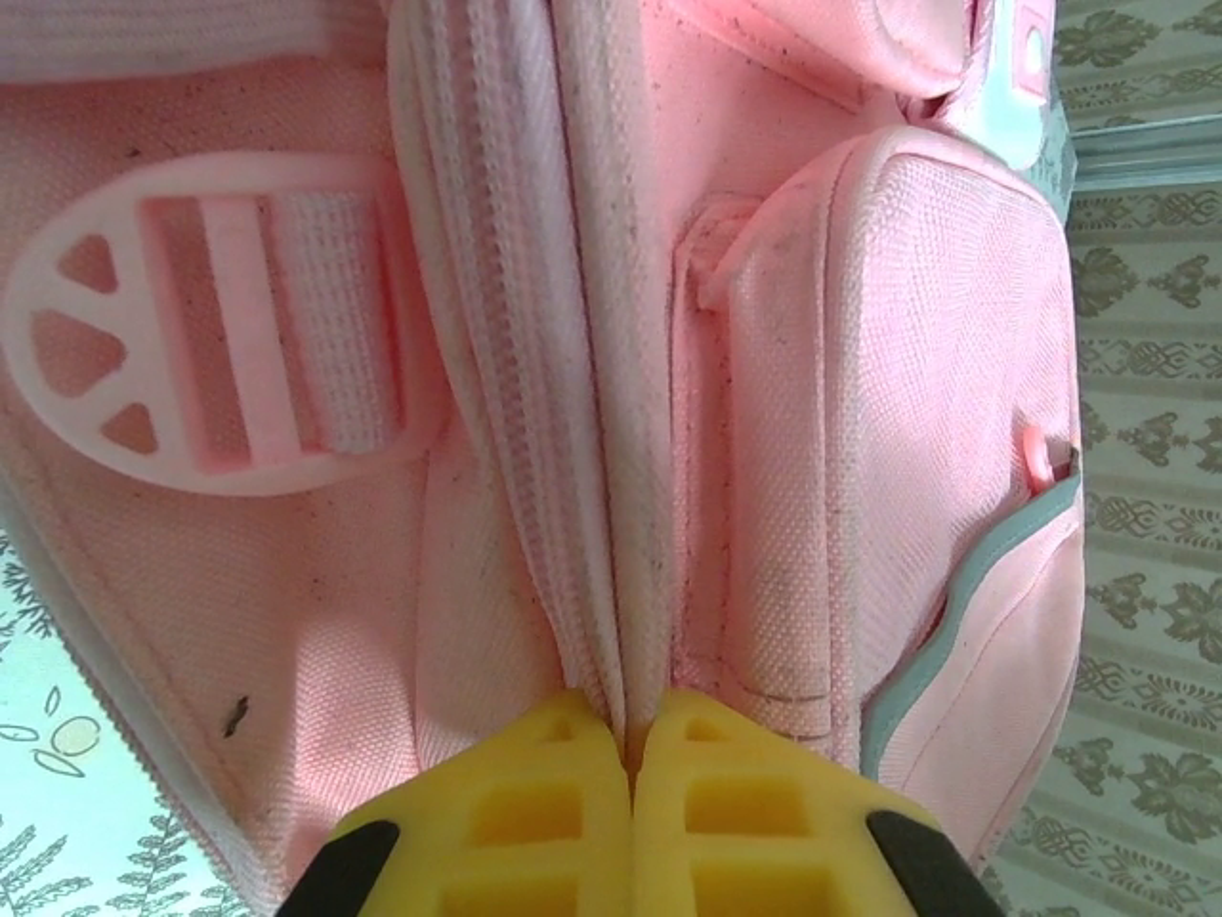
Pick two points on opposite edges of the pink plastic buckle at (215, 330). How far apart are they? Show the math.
Physical span: about 3.8 cm
Opposite edges: (178, 161), (252, 493)
Span in the image = sqrt((252 - 178)^2 + (493 - 161)^2) = 340 px
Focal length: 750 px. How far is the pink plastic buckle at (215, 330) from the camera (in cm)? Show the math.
Distance = focal length * physical span / span in the image = 750 * 3.8 / 340 = 8.4 cm
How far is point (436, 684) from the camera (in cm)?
10.8
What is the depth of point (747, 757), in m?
0.073
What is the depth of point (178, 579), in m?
0.093
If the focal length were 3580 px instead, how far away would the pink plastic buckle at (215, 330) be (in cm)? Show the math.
Distance = focal length * physical span / span in the image = 3580 * 3.8 / 340 = 40.0 cm
